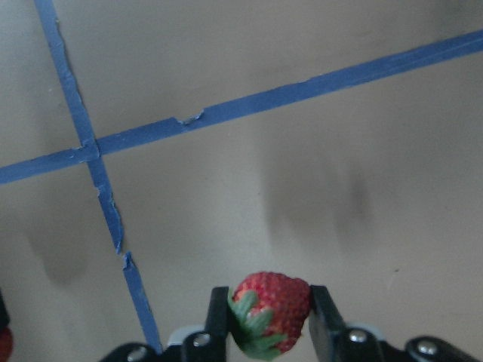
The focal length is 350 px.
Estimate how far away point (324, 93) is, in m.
0.18
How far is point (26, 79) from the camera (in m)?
0.20
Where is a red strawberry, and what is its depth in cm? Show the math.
Position in the image: (269, 303)
Endpoints: (234, 315), (307, 315)
Apparent size = 307 - 234 = 73 px
Physical size ≈ 2.8 cm
Depth = focal length × physical size / apparent size = 350 × 2.8 / 73 = 13.4 cm
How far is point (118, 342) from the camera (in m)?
0.22
